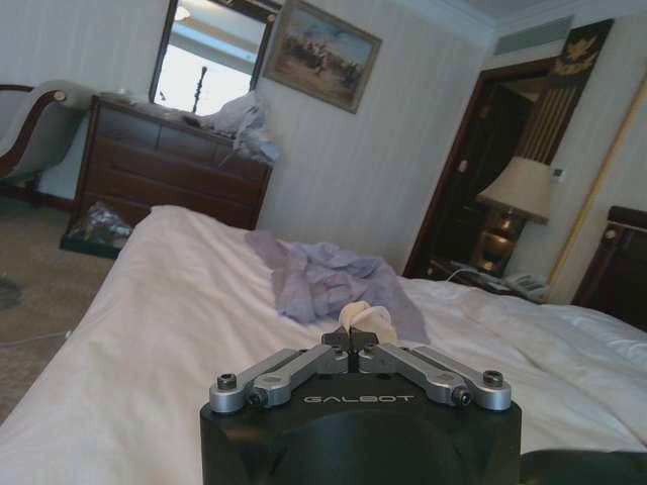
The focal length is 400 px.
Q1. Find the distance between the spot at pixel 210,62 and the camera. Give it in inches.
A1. approximately 112.6 inches

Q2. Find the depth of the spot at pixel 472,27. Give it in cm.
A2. approximately 333.8 centimetres

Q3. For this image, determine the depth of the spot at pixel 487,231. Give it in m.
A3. approximately 2.492 metres

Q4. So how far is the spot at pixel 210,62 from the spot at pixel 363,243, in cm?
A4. approximately 192.5 centimetres

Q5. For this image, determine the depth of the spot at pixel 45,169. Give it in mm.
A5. approximately 2693 millimetres

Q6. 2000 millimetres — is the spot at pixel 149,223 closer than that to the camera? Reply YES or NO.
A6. YES

